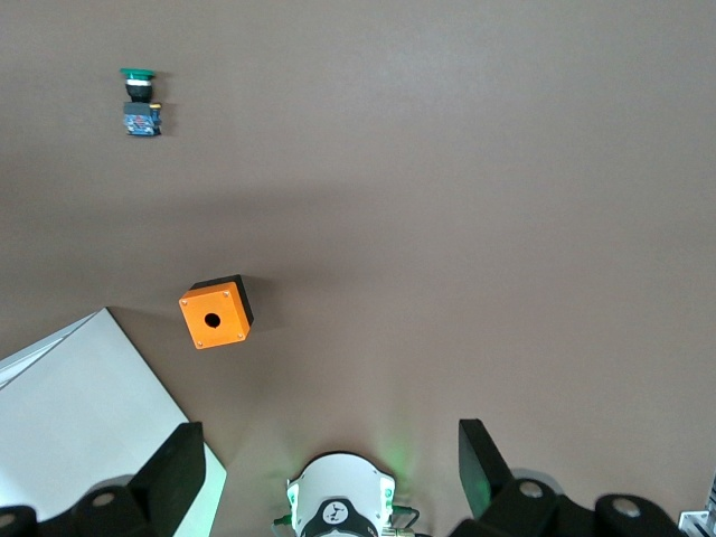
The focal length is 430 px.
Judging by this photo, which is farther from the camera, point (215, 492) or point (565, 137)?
point (215, 492)

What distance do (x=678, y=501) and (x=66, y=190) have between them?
1152 mm

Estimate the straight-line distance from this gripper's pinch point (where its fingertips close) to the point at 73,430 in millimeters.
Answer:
472

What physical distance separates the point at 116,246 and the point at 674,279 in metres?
0.829

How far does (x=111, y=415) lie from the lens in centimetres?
55.5

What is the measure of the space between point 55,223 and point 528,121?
66.8cm

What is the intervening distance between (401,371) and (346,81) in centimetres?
43.9

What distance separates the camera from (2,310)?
2.109 feet

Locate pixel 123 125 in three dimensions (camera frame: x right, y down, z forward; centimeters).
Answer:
(-31.2, -19.0, 56.5)

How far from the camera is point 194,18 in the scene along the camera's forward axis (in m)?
0.527

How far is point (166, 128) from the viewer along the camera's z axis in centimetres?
56.8

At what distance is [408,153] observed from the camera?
0.586 meters

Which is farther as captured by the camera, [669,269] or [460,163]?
[669,269]

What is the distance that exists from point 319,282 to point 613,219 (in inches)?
17.19

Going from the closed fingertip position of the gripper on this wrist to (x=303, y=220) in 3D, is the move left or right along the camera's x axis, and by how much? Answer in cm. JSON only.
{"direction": "left", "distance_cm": 7.0}

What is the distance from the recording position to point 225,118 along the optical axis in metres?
0.566

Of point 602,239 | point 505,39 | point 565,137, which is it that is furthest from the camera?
point 602,239

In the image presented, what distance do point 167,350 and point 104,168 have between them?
0.930 feet

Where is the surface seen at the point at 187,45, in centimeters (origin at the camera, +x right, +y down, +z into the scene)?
(-21.7, -28.2, 53.7)

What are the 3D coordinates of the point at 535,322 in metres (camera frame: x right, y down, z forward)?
(0.272, 0.082, 0.672)

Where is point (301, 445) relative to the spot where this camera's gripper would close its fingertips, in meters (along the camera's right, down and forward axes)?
(-0.091, 0.242, 0.578)

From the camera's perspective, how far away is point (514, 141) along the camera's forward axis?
0.583m

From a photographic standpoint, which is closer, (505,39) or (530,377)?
(505,39)

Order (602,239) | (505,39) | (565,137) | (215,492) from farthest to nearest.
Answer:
(215,492) > (602,239) > (565,137) > (505,39)

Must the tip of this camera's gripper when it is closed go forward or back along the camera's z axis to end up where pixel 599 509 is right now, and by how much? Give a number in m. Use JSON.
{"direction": "back", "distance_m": 0.067}

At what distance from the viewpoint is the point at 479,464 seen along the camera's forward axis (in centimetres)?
12.2

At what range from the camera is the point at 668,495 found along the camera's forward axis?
2.603 feet
